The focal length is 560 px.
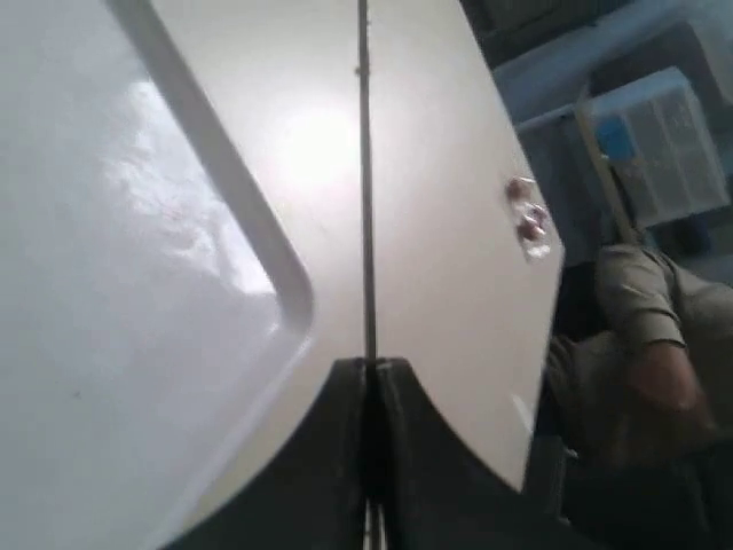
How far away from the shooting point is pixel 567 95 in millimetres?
1847

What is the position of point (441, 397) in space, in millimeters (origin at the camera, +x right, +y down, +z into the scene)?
(52, 101, 387)

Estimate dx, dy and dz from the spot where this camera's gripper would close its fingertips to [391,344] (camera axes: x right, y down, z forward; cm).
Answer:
(1.5, 2.8, 23.4)

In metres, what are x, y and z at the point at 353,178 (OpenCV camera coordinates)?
(-0.008, -0.047, 0.374)

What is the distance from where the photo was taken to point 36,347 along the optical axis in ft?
0.58

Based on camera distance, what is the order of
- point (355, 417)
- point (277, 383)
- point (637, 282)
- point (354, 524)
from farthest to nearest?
point (637, 282)
point (277, 383)
point (355, 417)
point (354, 524)

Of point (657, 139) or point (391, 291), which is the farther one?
point (657, 139)

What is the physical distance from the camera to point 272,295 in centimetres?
27.2

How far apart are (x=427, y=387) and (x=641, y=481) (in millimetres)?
178

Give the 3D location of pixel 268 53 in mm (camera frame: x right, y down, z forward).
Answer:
(-57, -115, 333)

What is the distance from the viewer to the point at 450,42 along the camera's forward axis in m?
0.64

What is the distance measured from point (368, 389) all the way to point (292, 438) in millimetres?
21

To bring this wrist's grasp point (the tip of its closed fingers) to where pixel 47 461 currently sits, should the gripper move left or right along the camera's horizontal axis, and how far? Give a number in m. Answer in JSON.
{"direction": "left", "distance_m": 0.096}

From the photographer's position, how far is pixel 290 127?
0.33 metres

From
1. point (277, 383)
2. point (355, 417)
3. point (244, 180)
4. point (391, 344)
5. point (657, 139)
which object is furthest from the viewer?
point (657, 139)

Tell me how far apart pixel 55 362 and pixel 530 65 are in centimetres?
205.4

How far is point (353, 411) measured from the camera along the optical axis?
0.09m

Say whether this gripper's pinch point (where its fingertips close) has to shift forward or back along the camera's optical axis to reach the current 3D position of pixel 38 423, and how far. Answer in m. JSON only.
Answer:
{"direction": "forward", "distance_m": 0.051}

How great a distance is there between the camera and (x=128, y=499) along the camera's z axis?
188 mm

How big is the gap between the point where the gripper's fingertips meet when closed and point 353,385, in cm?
2.1

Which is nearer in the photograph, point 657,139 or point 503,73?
point 657,139

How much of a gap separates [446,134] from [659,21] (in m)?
1.58

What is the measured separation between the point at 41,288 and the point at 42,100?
0.07 m

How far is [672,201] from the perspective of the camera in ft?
5.28

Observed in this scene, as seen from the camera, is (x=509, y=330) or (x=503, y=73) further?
(x=503, y=73)

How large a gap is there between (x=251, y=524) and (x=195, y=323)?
17.6 cm

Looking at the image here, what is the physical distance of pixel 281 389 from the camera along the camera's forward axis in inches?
10.29
